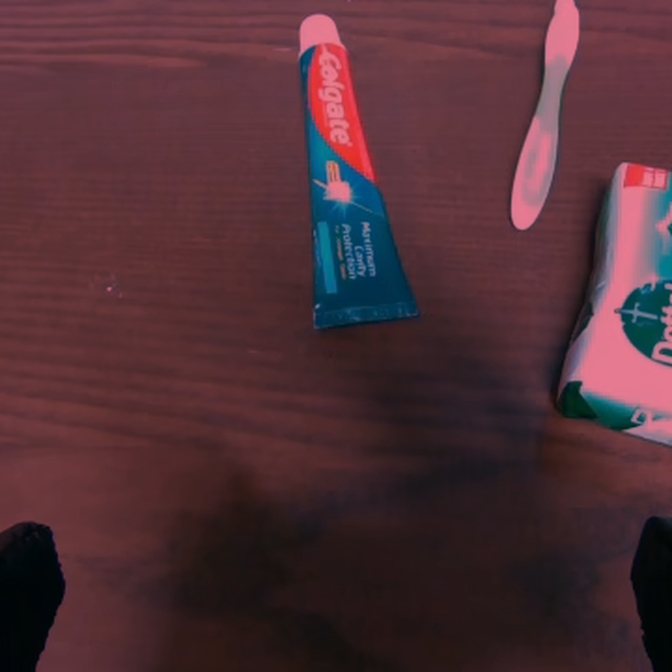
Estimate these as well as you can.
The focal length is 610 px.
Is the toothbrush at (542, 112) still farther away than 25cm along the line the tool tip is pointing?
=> no
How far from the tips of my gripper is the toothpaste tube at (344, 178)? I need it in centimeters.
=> 15
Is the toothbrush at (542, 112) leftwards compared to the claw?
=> no
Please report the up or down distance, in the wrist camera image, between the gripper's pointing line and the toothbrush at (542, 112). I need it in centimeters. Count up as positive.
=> 5
